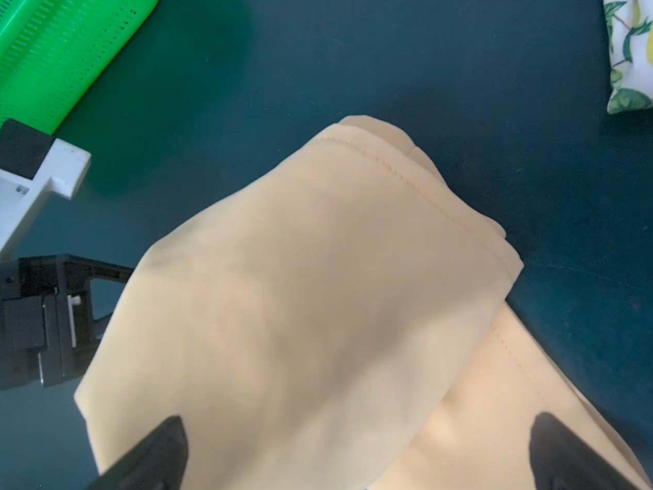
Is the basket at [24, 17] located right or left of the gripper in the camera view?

left

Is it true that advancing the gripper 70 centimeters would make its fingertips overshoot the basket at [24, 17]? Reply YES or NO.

YES

